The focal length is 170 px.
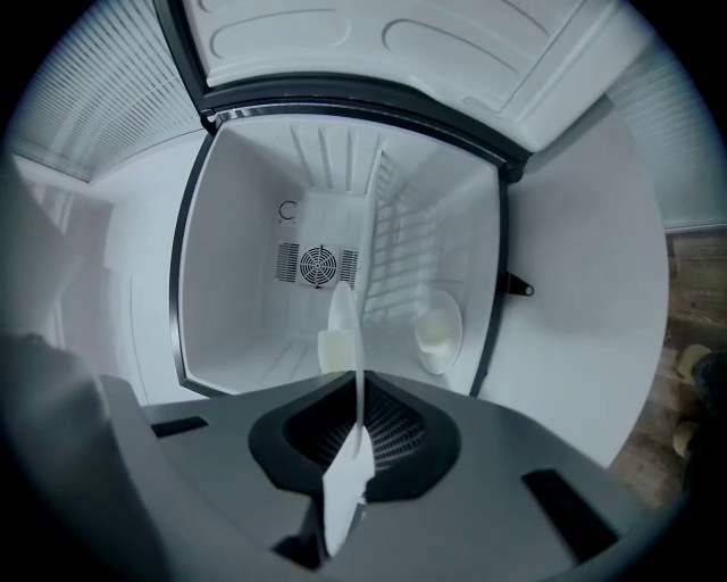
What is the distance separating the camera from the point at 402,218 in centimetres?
39.6

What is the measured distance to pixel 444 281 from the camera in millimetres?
316

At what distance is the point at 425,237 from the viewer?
403 mm

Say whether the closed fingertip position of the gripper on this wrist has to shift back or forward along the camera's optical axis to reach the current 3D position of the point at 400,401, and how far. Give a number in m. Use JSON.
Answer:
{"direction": "back", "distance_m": 0.038}

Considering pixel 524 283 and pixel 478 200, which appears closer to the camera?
pixel 524 283

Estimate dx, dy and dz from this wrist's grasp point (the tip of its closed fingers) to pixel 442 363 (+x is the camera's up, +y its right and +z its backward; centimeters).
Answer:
(-7.4, 14.1, -15.9)

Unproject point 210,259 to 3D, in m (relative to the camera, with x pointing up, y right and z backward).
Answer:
(0.043, -0.228, -0.205)

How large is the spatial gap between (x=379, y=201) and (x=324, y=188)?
0.132m

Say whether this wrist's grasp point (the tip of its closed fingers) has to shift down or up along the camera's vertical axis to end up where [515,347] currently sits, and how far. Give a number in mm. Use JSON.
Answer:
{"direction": "down", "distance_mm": 32}

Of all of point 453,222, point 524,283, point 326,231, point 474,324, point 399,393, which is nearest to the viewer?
point 399,393

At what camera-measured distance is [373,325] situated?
0.407 metres

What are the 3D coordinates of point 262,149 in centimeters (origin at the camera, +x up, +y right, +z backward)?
(22.9, -16.5, -21.2)

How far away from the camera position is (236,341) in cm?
27.8

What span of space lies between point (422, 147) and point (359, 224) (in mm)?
215

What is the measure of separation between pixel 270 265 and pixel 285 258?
40 millimetres

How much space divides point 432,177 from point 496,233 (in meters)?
0.146

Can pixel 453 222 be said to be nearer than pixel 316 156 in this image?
No

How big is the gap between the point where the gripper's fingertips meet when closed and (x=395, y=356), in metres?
0.298

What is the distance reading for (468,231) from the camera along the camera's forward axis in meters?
0.256

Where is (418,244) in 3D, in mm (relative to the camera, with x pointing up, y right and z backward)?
(107, 135, -405)

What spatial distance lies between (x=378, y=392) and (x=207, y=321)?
27.6cm

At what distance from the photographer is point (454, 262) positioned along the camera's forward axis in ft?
0.951

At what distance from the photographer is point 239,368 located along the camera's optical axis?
219mm

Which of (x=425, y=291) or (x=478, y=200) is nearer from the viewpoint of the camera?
(x=478, y=200)

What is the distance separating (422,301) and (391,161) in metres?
0.306

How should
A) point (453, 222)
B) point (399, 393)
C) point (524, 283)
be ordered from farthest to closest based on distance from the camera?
1. point (453, 222)
2. point (524, 283)
3. point (399, 393)

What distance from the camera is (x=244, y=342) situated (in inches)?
11.72
